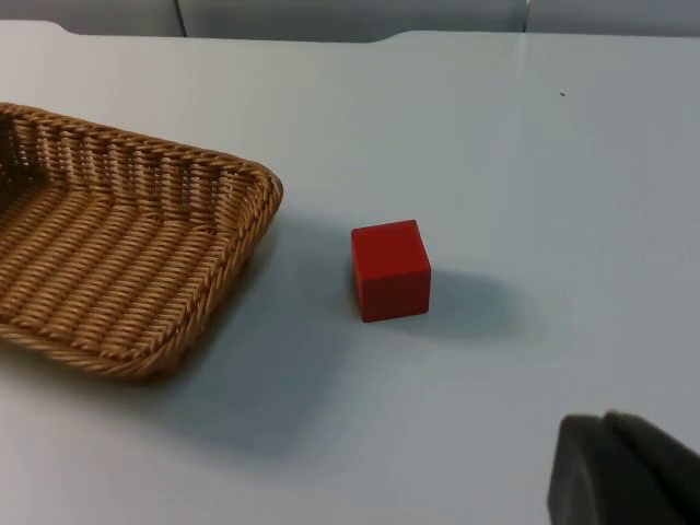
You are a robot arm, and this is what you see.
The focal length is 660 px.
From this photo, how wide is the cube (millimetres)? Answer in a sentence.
My estimate is 52 millimeters.
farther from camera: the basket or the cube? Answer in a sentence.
That's the basket.
